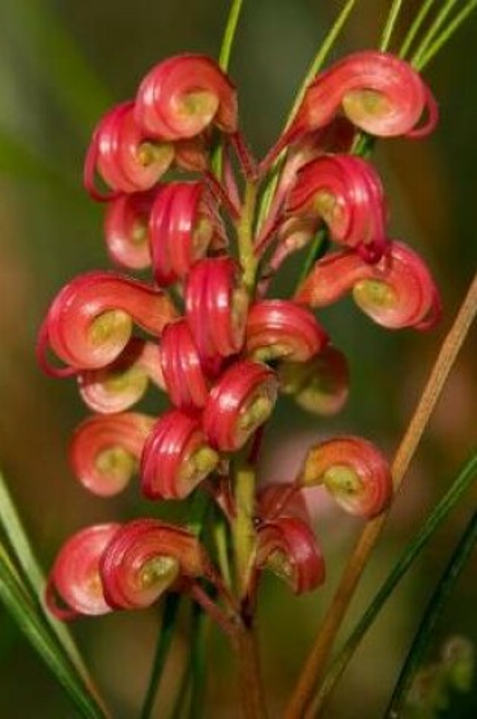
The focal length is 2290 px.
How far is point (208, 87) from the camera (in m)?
0.19
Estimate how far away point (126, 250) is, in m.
0.20
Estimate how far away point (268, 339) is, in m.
0.19
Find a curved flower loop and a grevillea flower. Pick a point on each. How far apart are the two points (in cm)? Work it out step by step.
Curved flower loop: pixel (377, 286), depth ≈ 19.7 cm
Grevillea flower: pixel (370, 97), depth ≈ 19.3 cm
Gap in the image plane ≈ 1.6 cm
Depth gap = 19.7 − 19.3 = 0.4 cm
Total distance = √(gap in the image plane² + depth gap²) = √(1.6² + 0.4²) = 1.6 cm
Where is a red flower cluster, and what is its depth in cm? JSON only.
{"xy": [224, 320], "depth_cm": 18.4}
